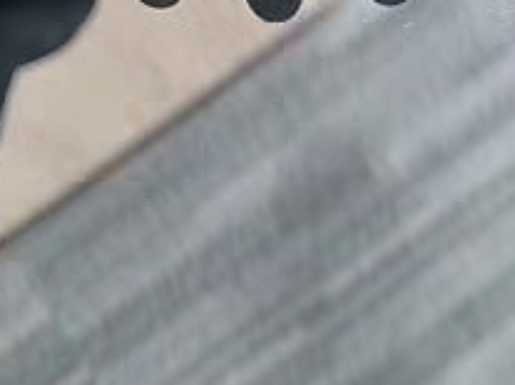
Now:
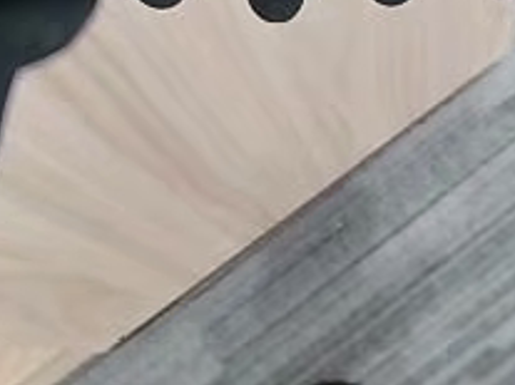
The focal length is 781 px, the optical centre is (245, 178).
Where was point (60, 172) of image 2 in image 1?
out of view
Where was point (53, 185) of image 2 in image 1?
out of view
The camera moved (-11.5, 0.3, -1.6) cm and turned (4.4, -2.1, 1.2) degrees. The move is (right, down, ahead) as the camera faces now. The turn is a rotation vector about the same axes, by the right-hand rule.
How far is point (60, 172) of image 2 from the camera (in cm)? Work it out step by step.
Match in image 1: out of view, so can't triangulate
Depth ≈ 35.5 cm
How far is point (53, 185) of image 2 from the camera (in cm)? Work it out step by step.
Match in image 1: out of view, so can't triangulate
Depth ≈ 35.9 cm
